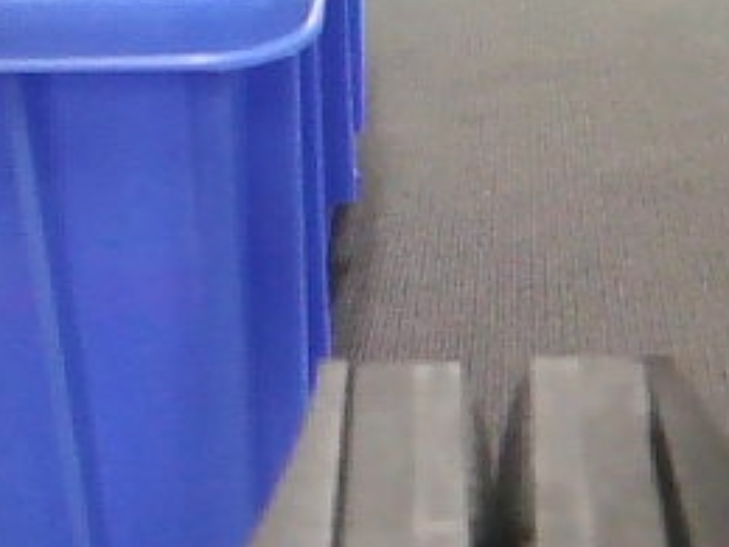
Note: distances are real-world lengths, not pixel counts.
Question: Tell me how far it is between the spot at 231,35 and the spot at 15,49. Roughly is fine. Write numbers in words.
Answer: Three centimetres.

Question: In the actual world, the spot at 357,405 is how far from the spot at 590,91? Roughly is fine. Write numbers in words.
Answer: Fifty-five centimetres.

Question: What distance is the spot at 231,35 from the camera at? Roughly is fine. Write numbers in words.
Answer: Twenty-three centimetres.

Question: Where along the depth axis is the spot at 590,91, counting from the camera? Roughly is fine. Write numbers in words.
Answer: Sixty-four centimetres.

